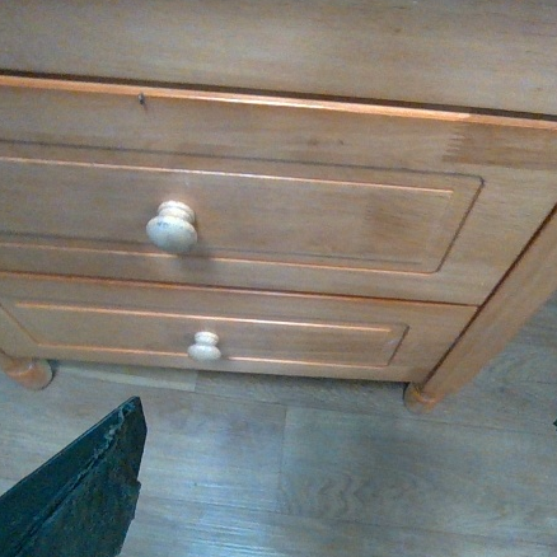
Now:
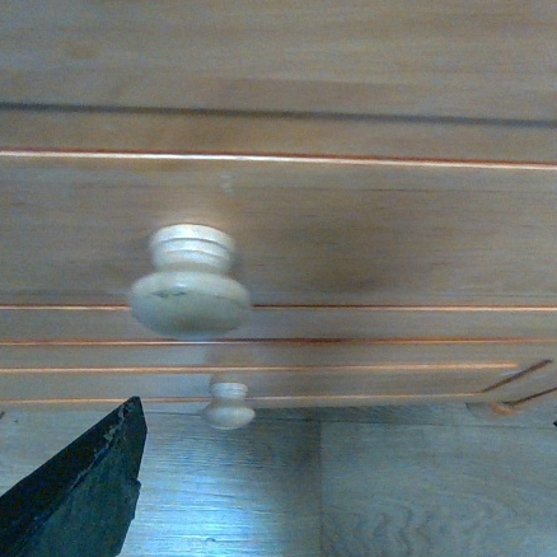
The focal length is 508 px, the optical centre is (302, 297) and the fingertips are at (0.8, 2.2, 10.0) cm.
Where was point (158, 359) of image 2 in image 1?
[160, 302]
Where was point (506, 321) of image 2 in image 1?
[350, 279]
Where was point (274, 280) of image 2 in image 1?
[214, 237]
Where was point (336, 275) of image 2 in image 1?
[244, 235]
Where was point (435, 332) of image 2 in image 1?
[315, 286]
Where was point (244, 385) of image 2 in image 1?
[216, 335]
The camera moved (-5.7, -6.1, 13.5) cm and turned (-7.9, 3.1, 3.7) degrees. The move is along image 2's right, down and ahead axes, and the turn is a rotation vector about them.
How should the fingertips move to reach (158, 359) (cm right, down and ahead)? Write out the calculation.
In image 1: (160, 302)
Lens distortion: small
Corrected for the turn = (160, 302) rotated by (7.9, -3.1, -3.7) degrees = (127, 241)
Shift in y = 241 - 359 = -118 px
Pixels from centre = 241 - 297 = -56 px
Depth = (focal length · move down - pixels from centre · move ahead) / shift = (508 · (-6.1) - (-56) · 13.5) / (-118) = (-3098.8 - (-756)) / (-118) = -2342.8 / (-118) = 19.9 cm
Right of the camera = (x - centre x) · depth / focal length = (158 - 302) · 19.9 / 508 = -5.6 cm
Down from the camera = (y - centre y) · depth / focal length = (359 - 297) · 19.9 / 508 = 2.4 cm
Offset = (right, down, depth) - fingertips = (-5.6, 2.4, 19.9) - (0.8, 2.2, 10.0) = (-6.4, 0.2, 9.9) cm
Between the fingers? no
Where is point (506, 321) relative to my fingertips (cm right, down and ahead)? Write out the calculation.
In image 1: (350, 279)
Lens distortion: small
Corrected for the turn = (350, 279) rotated by (7.9, -3.1, -3.7) degrees = (319, 206)
Shift in x = 319 - 506 = -187 px
Pixels from centre = 319 - 302 = 17 px
Depth = (focal length · move right - pixels from centre · move ahead) / shift = (508 · (-5.7) - 17 · 13.5) / (-187) = (-2895.6 - 229.5) / (-187) = -3125.1 / (-187) = 16.7 cm
Right of the camera = (x - centre x) · depth / focal length = (506 - 302) · 16.7 / 508 = 6.7 cm
Down from the camera = (y - centre y) · depth / focal length = (321 - 297) · 16.7 / 508 = 0.8 cm
Offset = (right, down, depth) - fingertips = (6.7, 0.8, 16.7) - (0.8, 2.2, 10.0) = (5.9, -1.4, 6.7) cm
Between the fingers? no
